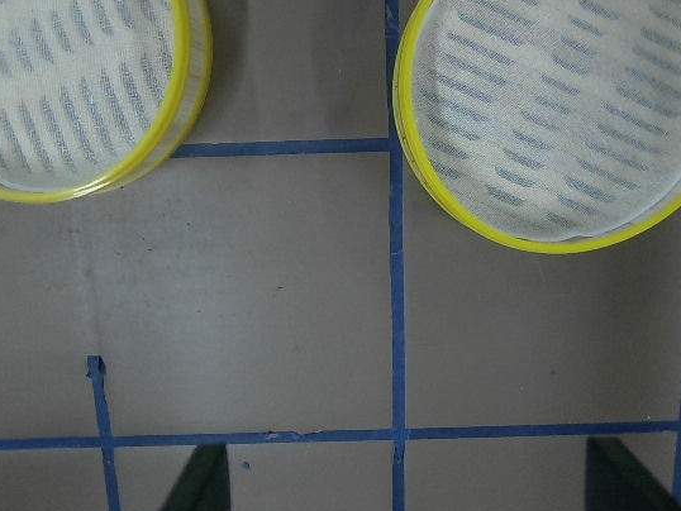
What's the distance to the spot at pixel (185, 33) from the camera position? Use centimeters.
approx. 36.6cm
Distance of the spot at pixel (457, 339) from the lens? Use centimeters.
approx. 47.4cm
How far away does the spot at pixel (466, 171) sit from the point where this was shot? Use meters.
approx. 0.419m
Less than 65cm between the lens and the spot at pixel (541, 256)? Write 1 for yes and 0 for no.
1
